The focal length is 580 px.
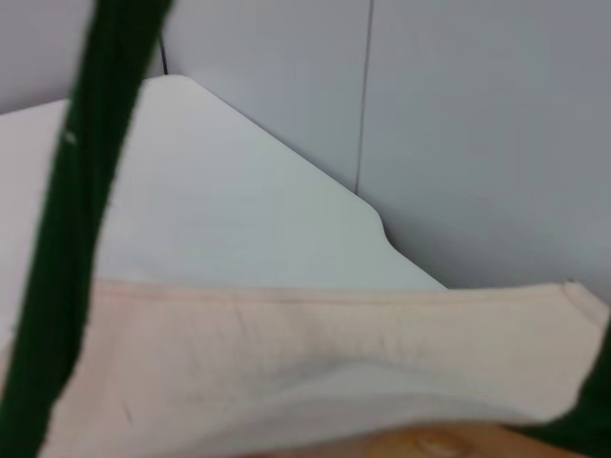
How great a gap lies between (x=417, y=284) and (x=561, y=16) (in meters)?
0.20

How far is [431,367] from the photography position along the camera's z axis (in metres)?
0.35

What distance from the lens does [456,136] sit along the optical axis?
419mm

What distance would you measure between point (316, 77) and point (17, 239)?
0.964ft

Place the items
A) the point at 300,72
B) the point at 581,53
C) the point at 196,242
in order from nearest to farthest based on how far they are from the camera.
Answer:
1. the point at 581,53
2. the point at 196,242
3. the point at 300,72

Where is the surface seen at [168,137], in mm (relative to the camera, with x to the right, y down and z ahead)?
(-157, -102, 636)

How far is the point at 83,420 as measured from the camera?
0.32 meters

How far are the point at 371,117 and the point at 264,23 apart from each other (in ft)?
0.57

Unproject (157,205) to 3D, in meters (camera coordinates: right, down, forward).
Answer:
(-0.140, -0.022, 0.523)

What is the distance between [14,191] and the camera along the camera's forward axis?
54.3 cm

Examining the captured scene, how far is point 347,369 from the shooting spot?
0.35 meters

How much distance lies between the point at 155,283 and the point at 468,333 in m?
0.22

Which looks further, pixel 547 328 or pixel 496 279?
pixel 496 279

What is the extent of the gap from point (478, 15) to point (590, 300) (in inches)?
7.62

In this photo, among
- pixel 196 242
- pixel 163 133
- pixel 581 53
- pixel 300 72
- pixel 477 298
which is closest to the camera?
pixel 581 53

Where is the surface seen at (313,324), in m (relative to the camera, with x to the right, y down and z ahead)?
(0.001, 0.063, 0.381)

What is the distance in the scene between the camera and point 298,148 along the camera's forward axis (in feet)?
2.01

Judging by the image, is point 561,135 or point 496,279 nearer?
point 561,135

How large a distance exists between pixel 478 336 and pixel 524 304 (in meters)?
0.04

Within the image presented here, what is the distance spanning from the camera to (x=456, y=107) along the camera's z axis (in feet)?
1.34

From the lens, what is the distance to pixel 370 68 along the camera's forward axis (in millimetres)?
472

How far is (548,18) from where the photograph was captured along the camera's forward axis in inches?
13.11

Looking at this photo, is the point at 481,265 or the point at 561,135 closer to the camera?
the point at 561,135
